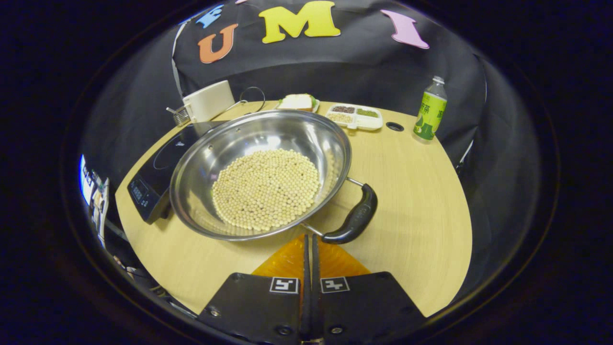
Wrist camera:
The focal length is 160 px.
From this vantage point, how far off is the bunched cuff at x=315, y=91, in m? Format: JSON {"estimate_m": null}
Between pixel x=367, y=148 and pixel x=403, y=119, which is nearer the lens? Format: JSON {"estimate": "pixel x=367, y=148"}
Is there a pot in this image? Format: JSON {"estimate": true}
